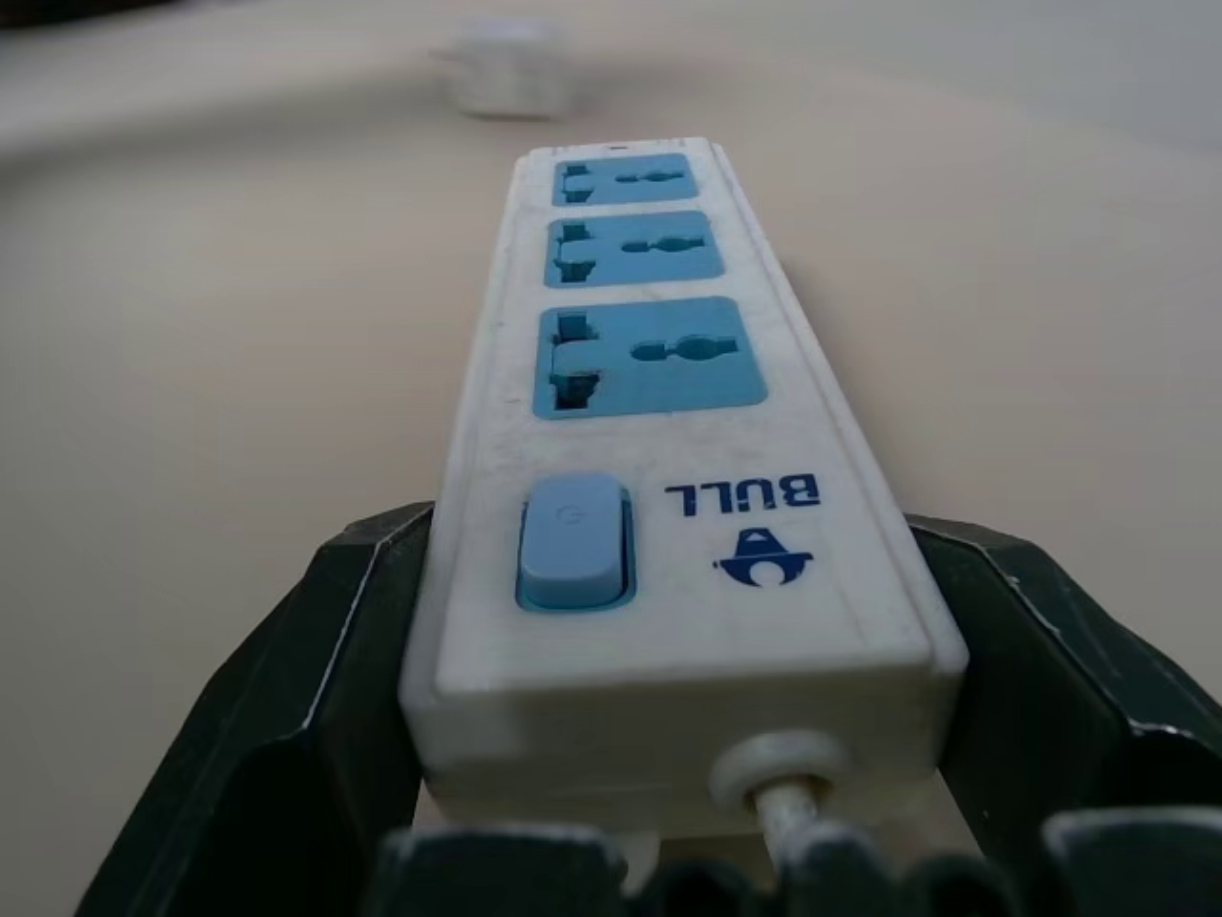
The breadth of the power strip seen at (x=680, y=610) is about 52 mm.
